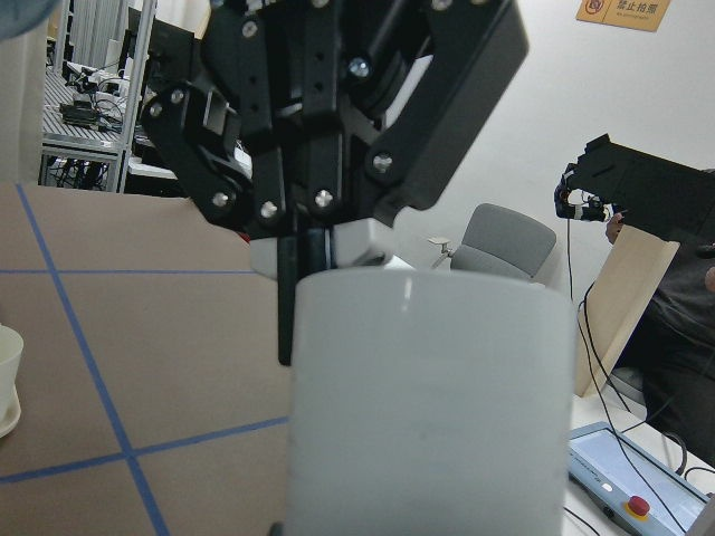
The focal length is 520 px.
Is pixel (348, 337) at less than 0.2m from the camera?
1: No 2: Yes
2
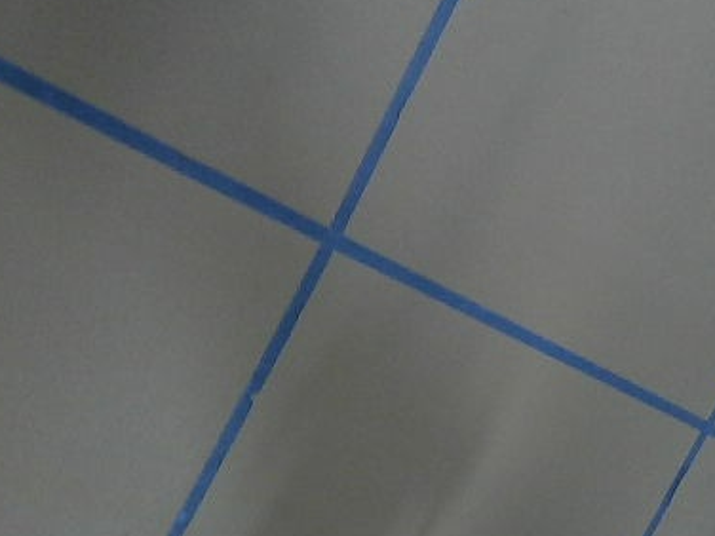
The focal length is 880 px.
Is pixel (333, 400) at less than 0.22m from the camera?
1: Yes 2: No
2
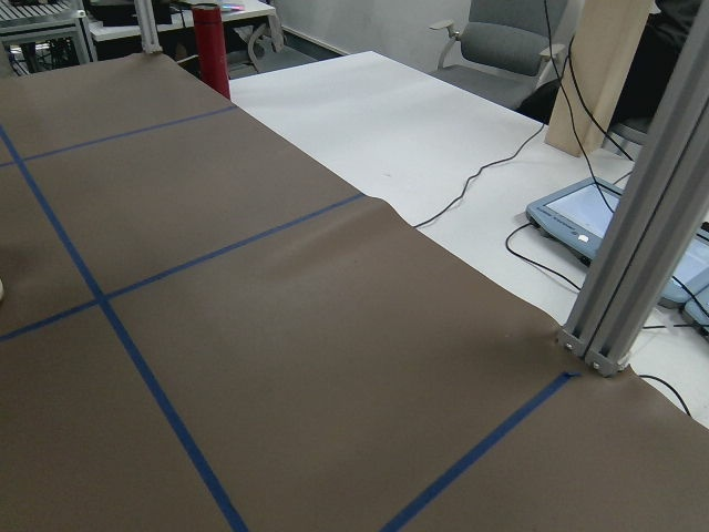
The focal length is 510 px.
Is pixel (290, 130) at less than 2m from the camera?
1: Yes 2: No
1
